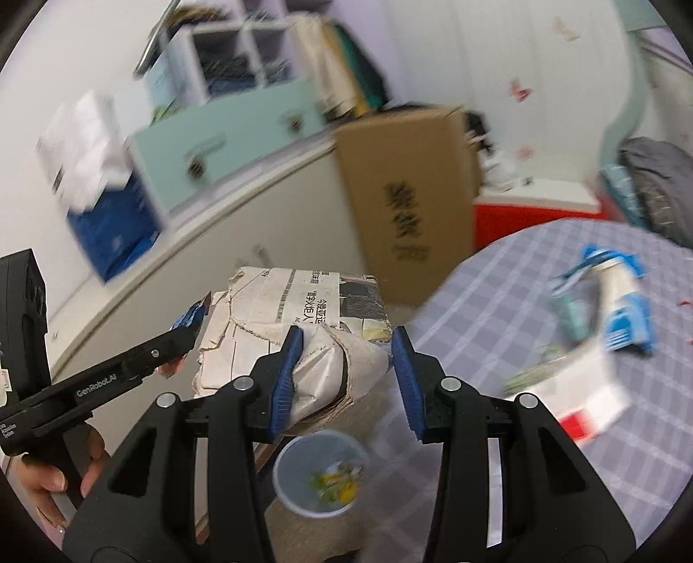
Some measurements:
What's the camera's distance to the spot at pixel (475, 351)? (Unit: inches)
8.3 inches.
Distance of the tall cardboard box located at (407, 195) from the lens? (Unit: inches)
35.5 inches.
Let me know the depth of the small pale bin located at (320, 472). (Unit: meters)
0.659 meters.
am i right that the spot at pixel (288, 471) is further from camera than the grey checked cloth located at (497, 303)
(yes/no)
Yes.
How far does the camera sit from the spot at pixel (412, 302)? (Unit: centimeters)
121.4 centimeters.
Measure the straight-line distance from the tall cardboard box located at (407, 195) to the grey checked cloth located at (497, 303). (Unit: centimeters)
71.8 centimeters.
